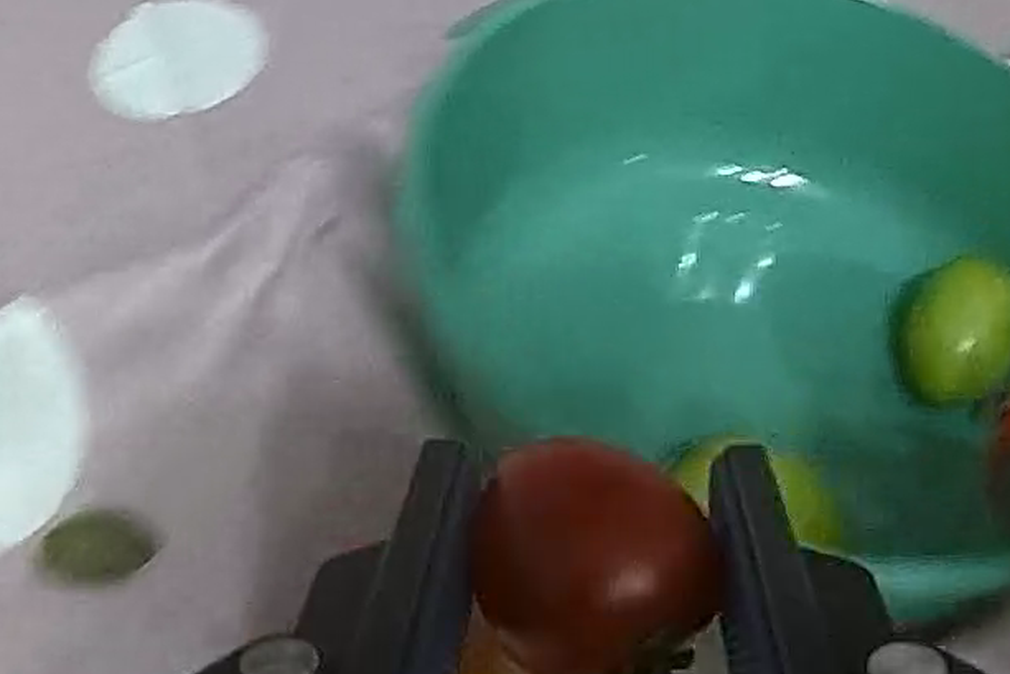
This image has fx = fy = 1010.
Q: After a horizontal flip (left swapped with right), which half of the image would the part of the green bowl at (671, 203) be in, left or right?
A: left
Q: After a left-right mirror of this image, would the part of the green bowl at (671, 203) sit in the left or right half?
A: left
